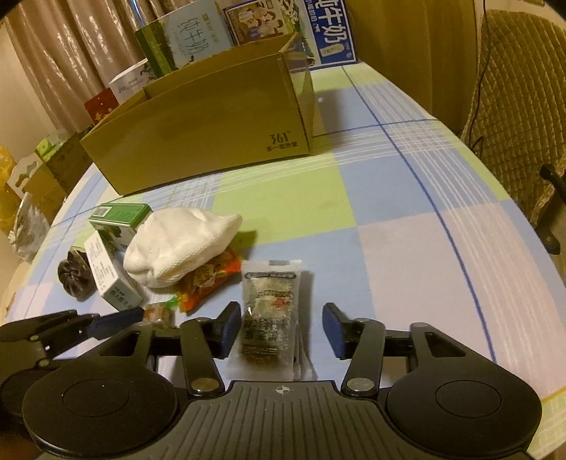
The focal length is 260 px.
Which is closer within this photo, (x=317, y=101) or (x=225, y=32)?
(x=317, y=101)

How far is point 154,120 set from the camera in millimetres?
279

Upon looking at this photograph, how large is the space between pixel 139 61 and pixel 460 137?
170.8cm

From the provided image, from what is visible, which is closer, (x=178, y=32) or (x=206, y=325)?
(x=206, y=325)

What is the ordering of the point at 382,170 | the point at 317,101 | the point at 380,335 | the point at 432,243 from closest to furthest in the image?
the point at 380,335 < the point at 432,243 < the point at 382,170 < the point at 317,101

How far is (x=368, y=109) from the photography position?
1.168ft

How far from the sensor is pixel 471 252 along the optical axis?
169 mm

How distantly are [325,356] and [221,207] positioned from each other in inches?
7.97

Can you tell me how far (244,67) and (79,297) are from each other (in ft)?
1.113

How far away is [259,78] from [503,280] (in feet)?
0.948

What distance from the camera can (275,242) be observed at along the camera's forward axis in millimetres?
235

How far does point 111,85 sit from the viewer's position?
0.499 meters

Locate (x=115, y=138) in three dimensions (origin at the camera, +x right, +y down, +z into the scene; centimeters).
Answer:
(-24.0, -15.1, 30.2)

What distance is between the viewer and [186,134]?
29.6 centimetres

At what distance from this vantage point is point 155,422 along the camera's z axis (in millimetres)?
41

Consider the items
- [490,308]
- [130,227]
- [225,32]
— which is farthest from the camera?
[225,32]

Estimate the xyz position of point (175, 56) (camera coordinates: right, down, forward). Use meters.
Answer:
(-0.257, -0.451, 0.481)

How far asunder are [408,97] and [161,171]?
41.3 centimetres

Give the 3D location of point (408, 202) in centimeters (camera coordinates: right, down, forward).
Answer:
(11.5, -3.8, 22.1)

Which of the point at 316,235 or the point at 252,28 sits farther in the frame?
the point at 252,28

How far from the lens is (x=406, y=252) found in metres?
0.189

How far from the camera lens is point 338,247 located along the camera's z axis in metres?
0.211

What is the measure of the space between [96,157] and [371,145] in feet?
1.338
